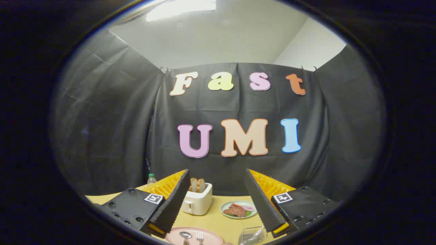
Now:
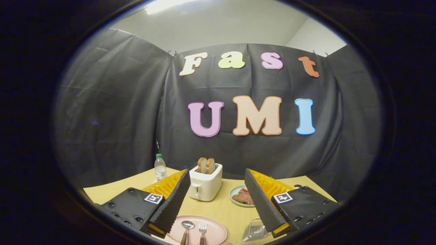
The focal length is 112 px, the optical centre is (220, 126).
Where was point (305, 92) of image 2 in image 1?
[291, 111]
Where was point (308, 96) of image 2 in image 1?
[293, 115]
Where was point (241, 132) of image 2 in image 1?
[229, 154]
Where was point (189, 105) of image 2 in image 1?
[179, 127]
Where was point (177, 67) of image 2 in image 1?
[168, 86]
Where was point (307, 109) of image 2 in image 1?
[292, 128]
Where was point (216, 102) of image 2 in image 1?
[204, 125]
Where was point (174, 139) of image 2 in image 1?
[164, 158]
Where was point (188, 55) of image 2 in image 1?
[179, 74]
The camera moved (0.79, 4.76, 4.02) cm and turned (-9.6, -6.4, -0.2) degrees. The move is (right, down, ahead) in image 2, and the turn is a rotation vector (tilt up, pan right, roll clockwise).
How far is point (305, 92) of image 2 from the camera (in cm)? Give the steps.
Match in image 1: (291, 111)
Lens distortion: too large to triangulate
Estimated depth ≈ 65.3 cm
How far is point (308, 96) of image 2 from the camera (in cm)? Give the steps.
Match in image 1: (293, 115)
Lens distortion: too large to triangulate
Estimated depth ≈ 64.6 cm
